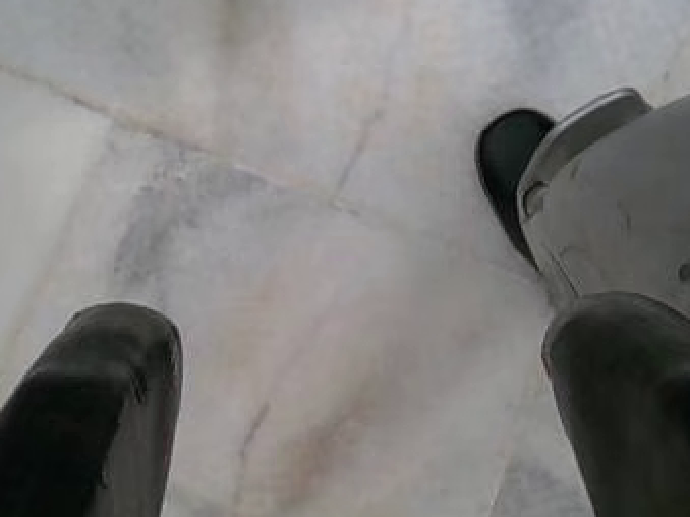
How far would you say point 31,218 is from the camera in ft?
2.188

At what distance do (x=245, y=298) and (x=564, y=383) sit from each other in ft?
1.833

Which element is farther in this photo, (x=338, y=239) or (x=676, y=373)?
(x=338, y=239)

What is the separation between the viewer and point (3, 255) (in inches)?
26.61

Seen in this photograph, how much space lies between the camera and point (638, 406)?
8.1cm

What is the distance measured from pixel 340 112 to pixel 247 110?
2.78 inches

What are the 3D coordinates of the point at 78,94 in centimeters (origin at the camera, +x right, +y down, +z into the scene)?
(-20.6, -12.6, 64.3)

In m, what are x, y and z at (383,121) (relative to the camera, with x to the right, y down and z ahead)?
(0.028, -0.099, 0.613)

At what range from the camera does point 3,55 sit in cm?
64.7

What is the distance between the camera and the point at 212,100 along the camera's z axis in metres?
0.628

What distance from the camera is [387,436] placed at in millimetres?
647

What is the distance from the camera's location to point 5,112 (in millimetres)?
655

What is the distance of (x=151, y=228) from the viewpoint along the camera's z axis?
652 mm

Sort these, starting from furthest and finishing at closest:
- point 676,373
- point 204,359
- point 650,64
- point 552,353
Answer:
point 204,359, point 650,64, point 552,353, point 676,373

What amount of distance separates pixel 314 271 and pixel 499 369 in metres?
0.158

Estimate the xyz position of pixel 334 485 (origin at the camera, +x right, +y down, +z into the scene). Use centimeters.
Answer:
(-0.8, 18.3, 66.1)

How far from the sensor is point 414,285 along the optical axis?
62.7 centimetres

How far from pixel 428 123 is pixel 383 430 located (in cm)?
23.7

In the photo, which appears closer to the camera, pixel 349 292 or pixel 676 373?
pixel 676 373

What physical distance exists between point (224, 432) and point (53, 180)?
0.245 metres

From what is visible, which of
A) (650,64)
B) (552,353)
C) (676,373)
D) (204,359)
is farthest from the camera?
(204,359)

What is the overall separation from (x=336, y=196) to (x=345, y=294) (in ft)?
0.244
